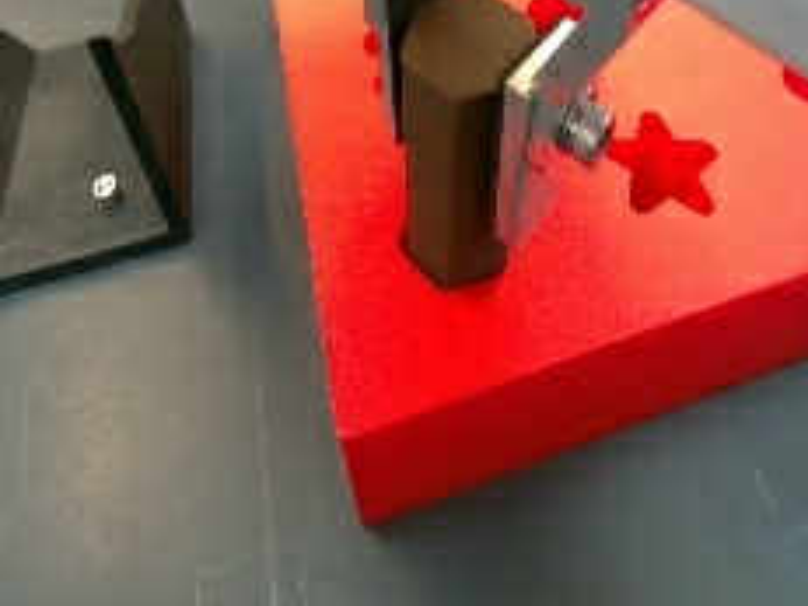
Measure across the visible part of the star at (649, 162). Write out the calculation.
True size ≈ 2.9 cm
Edges: (613, 160), (704, 166)
Apparent size = √((704 − 613)² + (166 − 160)²) = 91 px
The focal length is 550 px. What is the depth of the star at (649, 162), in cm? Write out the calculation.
Depth = focal length × true size ÷ apparent size = 550 × 2.9 ÷ 91 = 17.5 cm
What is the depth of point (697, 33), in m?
0.205
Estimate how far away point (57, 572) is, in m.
0.166
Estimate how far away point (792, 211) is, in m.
0.166
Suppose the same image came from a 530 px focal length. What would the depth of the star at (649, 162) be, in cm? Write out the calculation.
Depth = focal length × true size ÷ apparent size = 530 × 2.9 ÷ 91 = 16.9 cm
